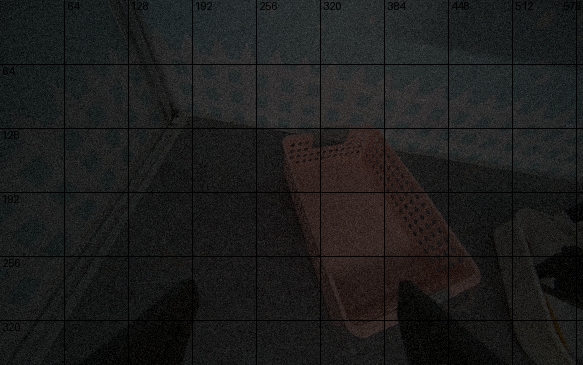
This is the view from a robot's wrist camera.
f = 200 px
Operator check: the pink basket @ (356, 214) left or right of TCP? Right.
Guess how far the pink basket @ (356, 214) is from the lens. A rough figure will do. ~40 cm.
